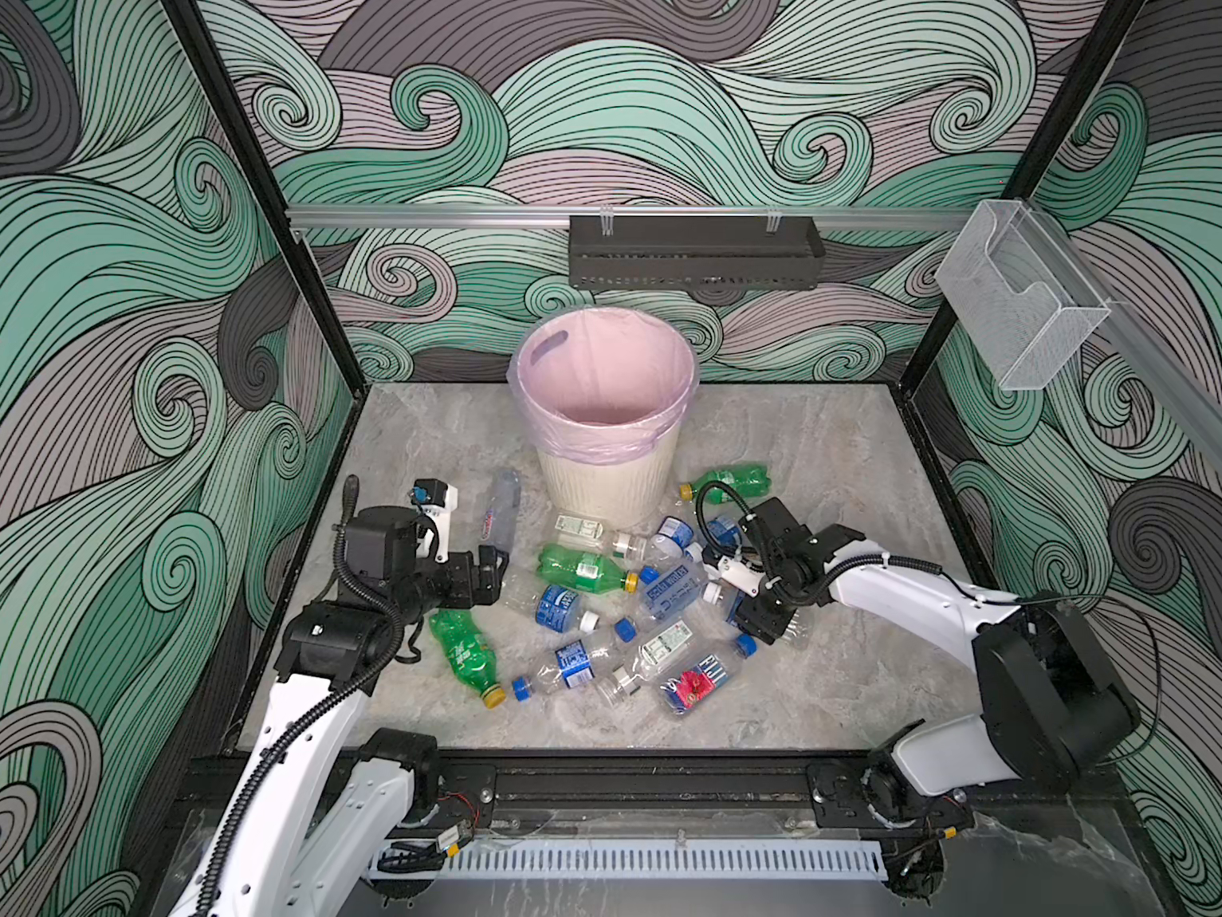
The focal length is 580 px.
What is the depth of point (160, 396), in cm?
72.9
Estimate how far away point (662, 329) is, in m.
0.913
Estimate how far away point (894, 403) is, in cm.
120.6
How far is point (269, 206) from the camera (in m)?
0.935
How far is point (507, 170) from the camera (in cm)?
92.9
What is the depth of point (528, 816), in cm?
73.7
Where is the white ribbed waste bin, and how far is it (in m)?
(598, 496), 0.918 m
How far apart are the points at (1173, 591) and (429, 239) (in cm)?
117.6
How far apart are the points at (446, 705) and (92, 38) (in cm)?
90.7
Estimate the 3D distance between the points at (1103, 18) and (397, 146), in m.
0.974
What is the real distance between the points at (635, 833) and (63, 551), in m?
0.723
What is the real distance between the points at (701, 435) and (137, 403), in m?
0.881
